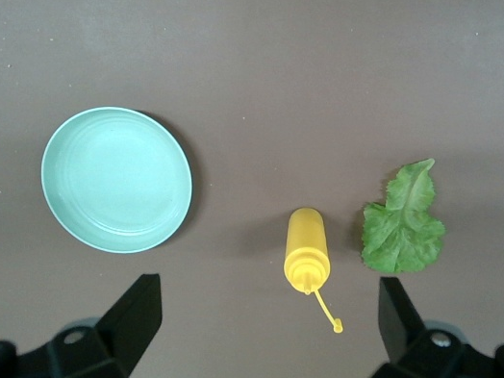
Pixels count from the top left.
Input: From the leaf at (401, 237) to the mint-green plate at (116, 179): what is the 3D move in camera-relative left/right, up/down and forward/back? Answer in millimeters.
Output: 388 left, then 79 up, then 2 back
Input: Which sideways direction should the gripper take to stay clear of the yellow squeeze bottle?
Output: left
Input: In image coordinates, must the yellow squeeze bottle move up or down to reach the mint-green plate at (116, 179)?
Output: up
